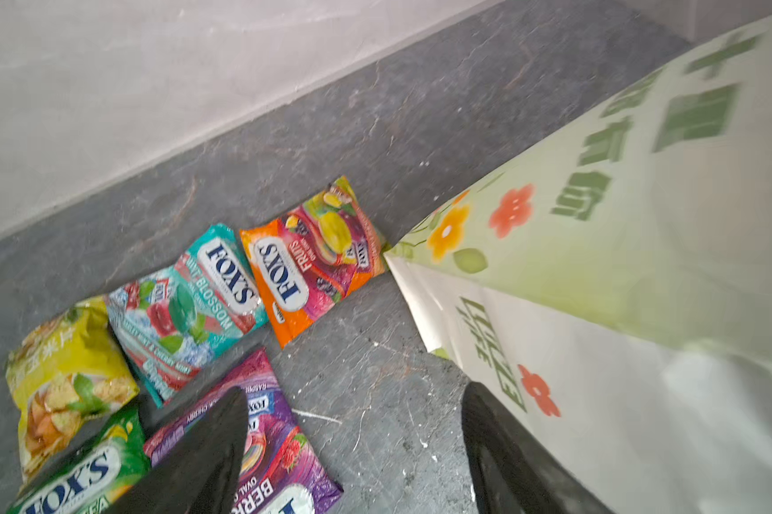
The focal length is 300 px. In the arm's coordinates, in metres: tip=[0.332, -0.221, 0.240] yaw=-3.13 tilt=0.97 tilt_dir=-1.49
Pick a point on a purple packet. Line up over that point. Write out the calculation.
Purple packet: pixel (285, 483)
Going straight down, the gripper lands at: (377, 405)
Offset right in the image ≈ -0.080 m
Offset up in the image ≈ -0.055 m
Image right, in the arm's axes = (cos(yaw), sin(yaw)) = (cos(-3.13), sin(-3.13)) = (-1.000, -0.012)
Image up, in the arm's axes = (-sin(yaw), cos(yaw)) = (0.012, -1.000)
Move = offset right · image right + offset up · image up = -0.080 · (-1.000, -0.012) + (-0.055) · (0.012, -1.000) = (0.079, 0.056) m
Goal = tip + move = (0.332, -0.221) + (0.079, 0.056) = (0.411, -0.165) m
Length of the move = √(0.079² + 0.056²) = 0.097 m
Already lined up (within 0.02 m)? 0.097 ≥ 0.02, so no
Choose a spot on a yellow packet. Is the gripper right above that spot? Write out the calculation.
Yellow packet: pixel (71, 383)
Going straight down, the gripper lands at: (377, 405)
Offset right in the image ≈ -0.284 m
Offset up in the image ≈ 0.016 m
Image right, in the arm's axes = (cos(yaw), sin(yaw)) = (cos(-3.13), sin(-3.13)) = (-1.000, -0.012)
Image up, in the arm's axes = (-sin(yaw), cos(yaw)) = (0.012, -1.000)
Move = offset right · image right + offset up · image up = -0.284 · (-1.000, -0.012) + 0.016 · (0.012, -1.000) = (0.284, -0.013) m
Goal = tip + move = (0.332, -0.221) + (0.284, -0.013) = (0.616, -0.234) m
Length of the move = √(0.284² + (-0.013)²) = 0.284 m
Lined up (within 0.02 m)? 0.284 ≥ 0.02, so no
